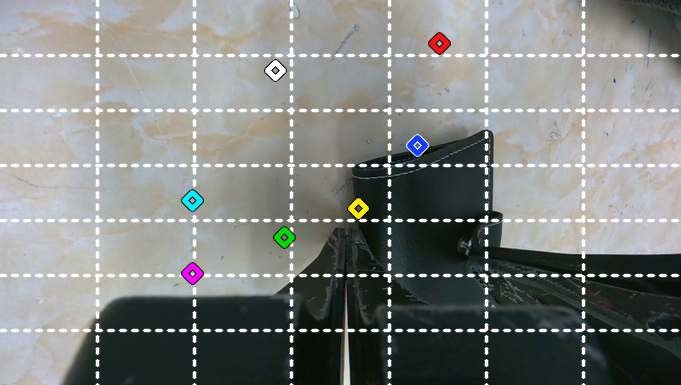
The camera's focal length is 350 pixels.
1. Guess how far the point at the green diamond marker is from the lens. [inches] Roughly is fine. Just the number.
6
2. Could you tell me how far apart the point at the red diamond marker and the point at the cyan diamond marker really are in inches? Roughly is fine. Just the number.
5
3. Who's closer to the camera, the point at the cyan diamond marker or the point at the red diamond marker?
point at the cyan diamond marker
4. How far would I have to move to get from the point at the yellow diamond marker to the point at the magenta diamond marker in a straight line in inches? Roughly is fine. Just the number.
3
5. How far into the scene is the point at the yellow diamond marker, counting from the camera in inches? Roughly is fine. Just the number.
6
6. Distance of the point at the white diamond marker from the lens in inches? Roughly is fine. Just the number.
5
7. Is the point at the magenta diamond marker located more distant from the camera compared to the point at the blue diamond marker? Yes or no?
No
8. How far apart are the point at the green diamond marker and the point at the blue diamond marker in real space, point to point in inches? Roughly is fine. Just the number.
3
